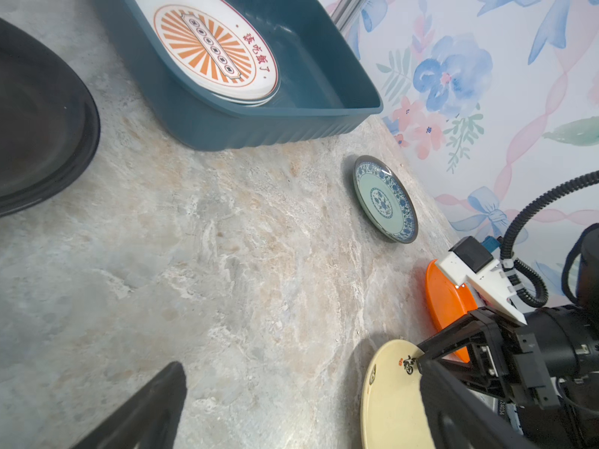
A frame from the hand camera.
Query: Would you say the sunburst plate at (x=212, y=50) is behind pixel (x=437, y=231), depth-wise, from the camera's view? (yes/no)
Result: no
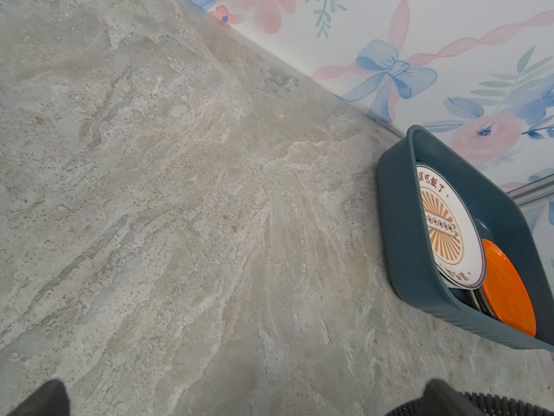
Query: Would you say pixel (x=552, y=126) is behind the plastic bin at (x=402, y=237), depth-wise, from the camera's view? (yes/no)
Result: yes
